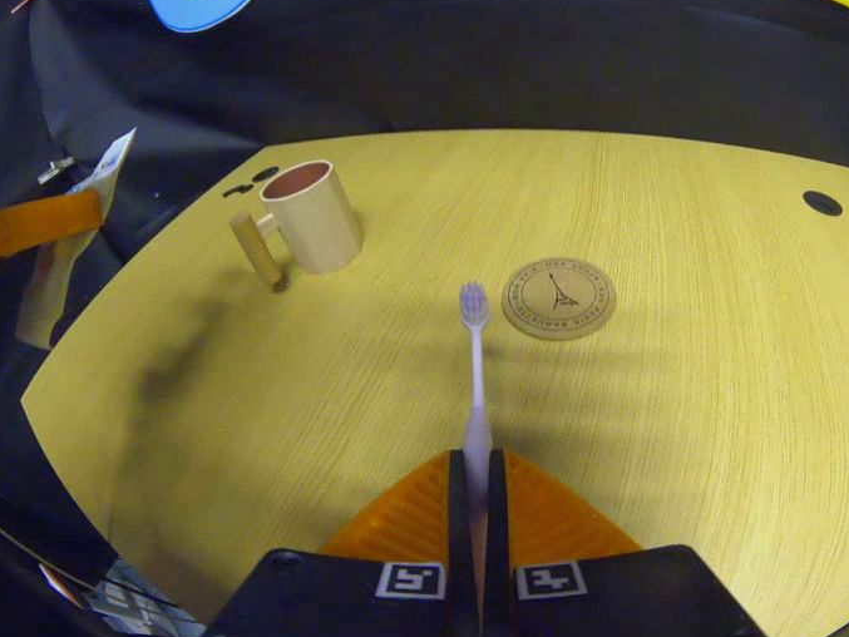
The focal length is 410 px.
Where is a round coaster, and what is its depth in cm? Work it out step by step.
Position in the image: (556, 292)
Endpoints: (503, 299), (613, 299)
Apparent size = 613 - 503 = 110 px
Physical size: about 8.5 cm
Depth = focal length * physical size / apparent size = 410 * 8.5 / 110 = 31.7 cm
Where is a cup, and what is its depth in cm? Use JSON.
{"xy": [311, 217], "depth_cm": 33.4}
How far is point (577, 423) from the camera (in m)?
0.226
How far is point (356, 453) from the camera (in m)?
0.234
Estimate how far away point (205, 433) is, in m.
0.259
